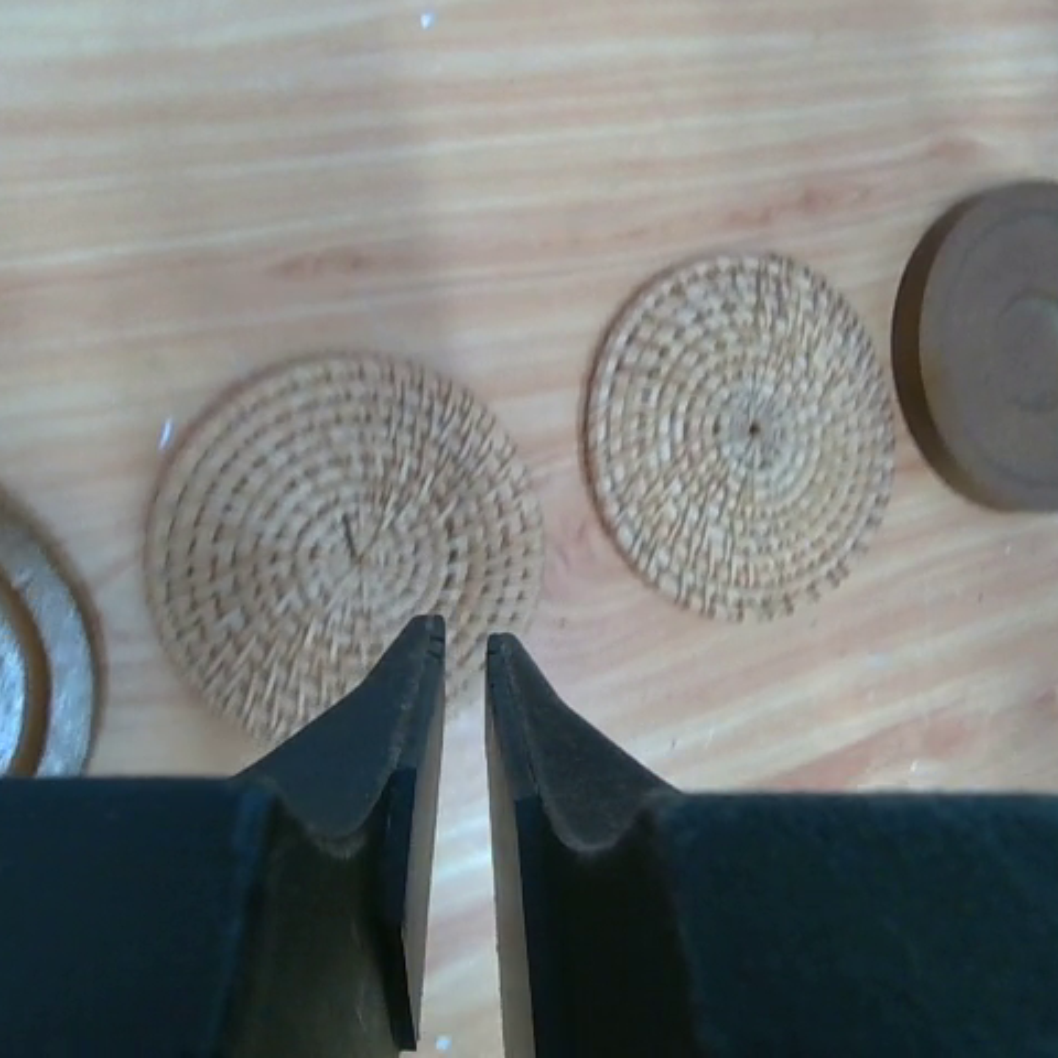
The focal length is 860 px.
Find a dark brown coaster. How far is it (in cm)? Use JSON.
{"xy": [1028, 314], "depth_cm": 28.0}
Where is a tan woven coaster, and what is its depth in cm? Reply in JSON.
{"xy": [739, 413], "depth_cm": 24.8}
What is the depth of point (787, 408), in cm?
25.4
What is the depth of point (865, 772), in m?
0.274
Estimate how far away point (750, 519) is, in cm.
25.1
